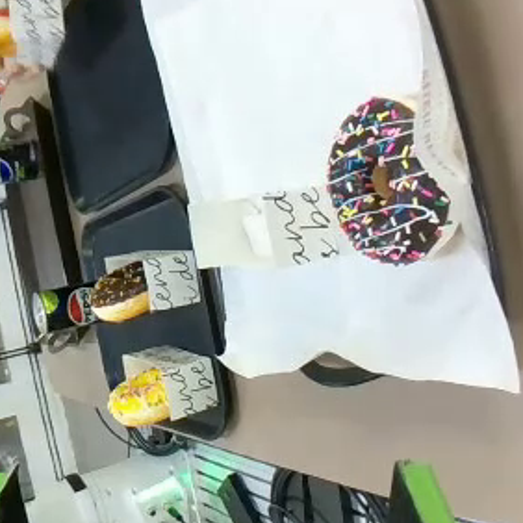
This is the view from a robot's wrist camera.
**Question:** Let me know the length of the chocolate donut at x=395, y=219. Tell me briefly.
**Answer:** 8.6 cm, roughly.

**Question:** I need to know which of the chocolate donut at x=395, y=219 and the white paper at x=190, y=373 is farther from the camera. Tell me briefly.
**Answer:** Farther: the white paper

